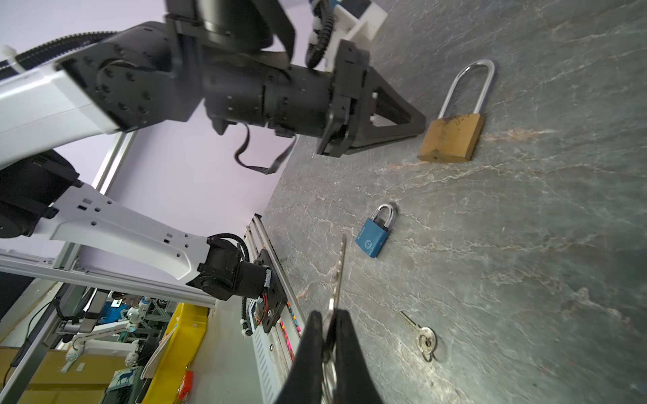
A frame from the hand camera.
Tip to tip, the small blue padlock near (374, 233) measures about 6.3 cm.
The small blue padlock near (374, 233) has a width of 3.2 cm.
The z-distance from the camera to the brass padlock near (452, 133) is 23.7 cm.
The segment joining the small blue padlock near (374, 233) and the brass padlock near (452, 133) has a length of 13.2 cm.
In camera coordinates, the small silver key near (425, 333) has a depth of 19.8 cm.
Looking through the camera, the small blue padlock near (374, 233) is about 27.4 cm away.
